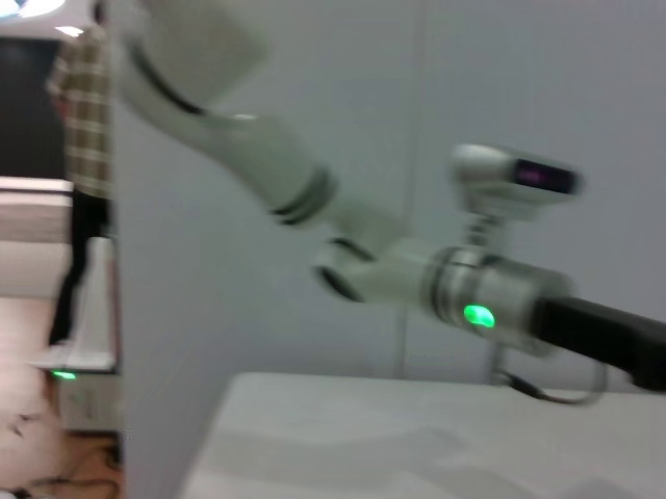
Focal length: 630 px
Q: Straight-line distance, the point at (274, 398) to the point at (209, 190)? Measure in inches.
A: 11.2 inches
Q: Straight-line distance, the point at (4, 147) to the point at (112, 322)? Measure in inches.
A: 104.8 inches
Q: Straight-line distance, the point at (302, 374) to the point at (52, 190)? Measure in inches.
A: 162.3 inches
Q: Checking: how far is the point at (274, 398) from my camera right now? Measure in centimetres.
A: 72.8 centimetres
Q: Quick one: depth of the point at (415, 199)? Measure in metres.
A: 0.806 metres
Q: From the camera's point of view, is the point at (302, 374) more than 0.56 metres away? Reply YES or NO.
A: YES
